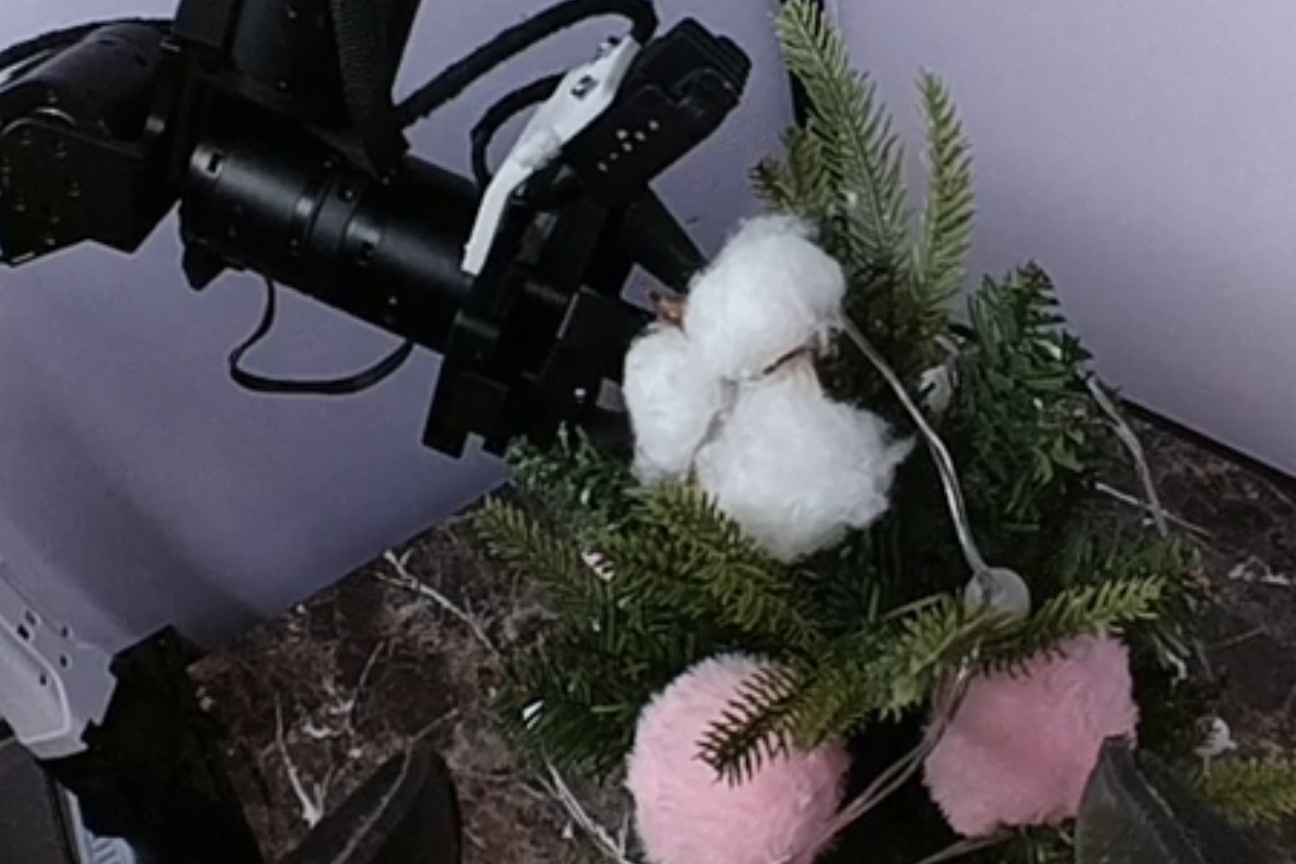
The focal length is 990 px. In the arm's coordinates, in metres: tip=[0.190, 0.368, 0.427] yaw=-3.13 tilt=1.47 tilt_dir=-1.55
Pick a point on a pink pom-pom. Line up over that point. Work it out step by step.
Pink pom-pom: at (1012, 761)
Going straight down, the gripper lands: below the picture
Gap right in the picture ≈ 0.045 m
Gap up in the picture ≈ 0.072 m
Picture right, in the arm's axes = (cos(yaw), sin(yaw)) = (cos(-3.13), sin(-3.13)) = (-1.000, -0.012)
Picture up, in the arm's axes = (-sin(yaw), cos(yaw)) = (0.012, -1.000)
Move = gap right × picture right + gap up × picture up = 0.045 × (-1.000, -0.012) + 0.072 × (0.012, -1.000) = (-0.044, -0.073) m
Target = tip + move = (0.190, 0.368) + (-0.044, -0.073) = (0.146, 0.295) m
Distance to move = √((-0.044)² + (-0.073)²) = 0.085 m
Lined up before the move (within 0.02 m)? 0.085 ≥ 0.02, so no
